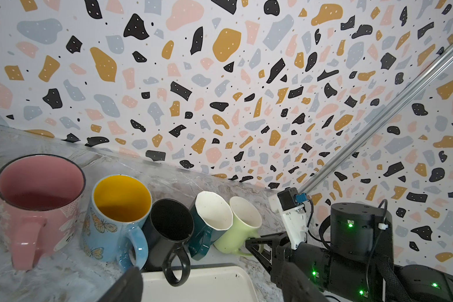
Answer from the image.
Q: is the black mug at [168, 225] on the gripper's right side
Format: JSON
A: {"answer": false}
Q: How far ahead of the fingertips, in the direction they point, is the pink mug at [40, 182]? Report lengths in mm. Format: JSON
A: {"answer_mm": 178}
Q: How far in front of the tool tip does the blue mug at [120, 206] sit along the approach axis, ignoring sideways offset? Report lengths in mm. Format: JSON
A: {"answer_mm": 213}
Q: How far to the left or right of where the gripper is pointing is the green mug at [244, 228]? Report lengths in mm. Format: JSON Positive means left.
A: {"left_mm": -67}
